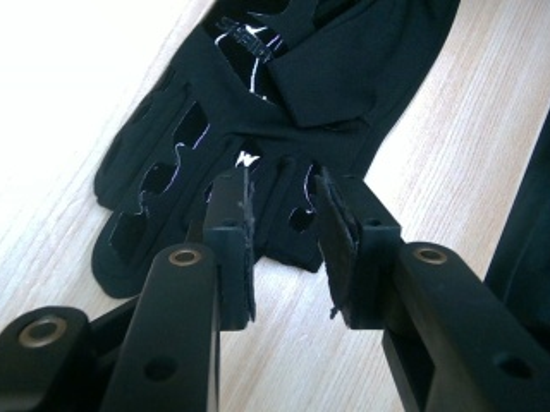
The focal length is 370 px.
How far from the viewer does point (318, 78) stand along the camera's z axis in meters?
0.163

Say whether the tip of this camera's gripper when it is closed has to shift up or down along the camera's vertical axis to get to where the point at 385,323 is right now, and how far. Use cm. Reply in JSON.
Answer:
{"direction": "down", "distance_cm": 3.1}

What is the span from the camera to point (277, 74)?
0.156 metres

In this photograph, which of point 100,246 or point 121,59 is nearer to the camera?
point 100,246

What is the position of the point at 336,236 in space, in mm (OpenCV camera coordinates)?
(15, 7, 94)

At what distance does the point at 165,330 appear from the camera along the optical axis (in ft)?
0.186

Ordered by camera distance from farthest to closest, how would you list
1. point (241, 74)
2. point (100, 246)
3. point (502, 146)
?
point (502, 146), point (241, 74), point (100, 246)

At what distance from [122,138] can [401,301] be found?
0.383 ft

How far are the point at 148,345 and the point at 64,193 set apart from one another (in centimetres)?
11.4

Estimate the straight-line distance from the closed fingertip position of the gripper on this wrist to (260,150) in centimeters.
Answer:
5.0

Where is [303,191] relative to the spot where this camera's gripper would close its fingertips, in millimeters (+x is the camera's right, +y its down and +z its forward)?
(11, -1, 48)

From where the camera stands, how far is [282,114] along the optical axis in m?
0.158

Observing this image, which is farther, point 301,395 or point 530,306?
point 530,306

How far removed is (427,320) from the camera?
64mm

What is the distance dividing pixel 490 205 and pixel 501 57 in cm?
8.4

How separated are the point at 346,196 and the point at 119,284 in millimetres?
91

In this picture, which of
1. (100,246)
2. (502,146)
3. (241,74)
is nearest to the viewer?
(100,246)

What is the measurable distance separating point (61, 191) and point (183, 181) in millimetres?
49

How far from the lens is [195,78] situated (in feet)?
0.494

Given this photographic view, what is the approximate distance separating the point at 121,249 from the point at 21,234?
41mm

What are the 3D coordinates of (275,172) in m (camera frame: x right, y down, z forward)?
(0.000, -0.014, 0.155)

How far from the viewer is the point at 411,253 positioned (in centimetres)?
7.7

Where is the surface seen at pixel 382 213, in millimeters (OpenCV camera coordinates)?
(24, 2, 85)

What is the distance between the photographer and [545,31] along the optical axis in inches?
8.69

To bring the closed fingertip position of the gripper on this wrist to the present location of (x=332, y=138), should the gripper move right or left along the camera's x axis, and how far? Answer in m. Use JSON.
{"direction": "right", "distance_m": 0.025}

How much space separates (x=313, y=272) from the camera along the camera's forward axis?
159 mm
